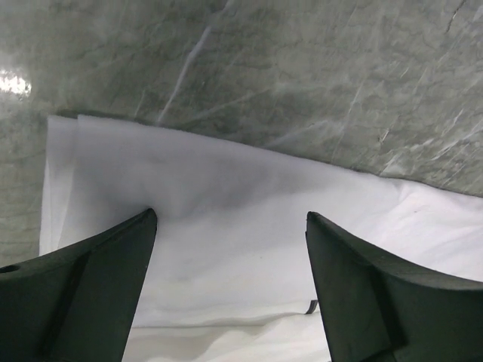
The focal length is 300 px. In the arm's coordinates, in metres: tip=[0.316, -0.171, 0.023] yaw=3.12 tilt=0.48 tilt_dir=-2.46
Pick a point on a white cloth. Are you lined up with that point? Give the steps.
White cloth: pixel (232, 203)
Spot straight below the gripper: (221, 204)
Error right in the image ≈ 0.006 m
Error up in the image ≈ -0.001 m
Image right, in the arm's axes = (cos(yaw), sin(yaw)) = (cos(3.12), sin(3.12)) = (-1.000, 0.022)
Image up, in the arm's axes = (-sin(yaw), cos(yaw)) = (-0.022, -1.000)
Move = error right × image right + error up × image up = 0.006 × (-1.000, 0.022) + (-0.001) × (-0.022, -1.000) = (-0.006, 0.001) m
Target = tip + move = (0.316, -0.171) + (-0.006, 0.001) = (0.310, -0.170) m
Distance to move = √((-0.006)² + 0.001²) = 0.006 m
Lined up (within 0.02 m)? 0.006 < 0.02, so yes
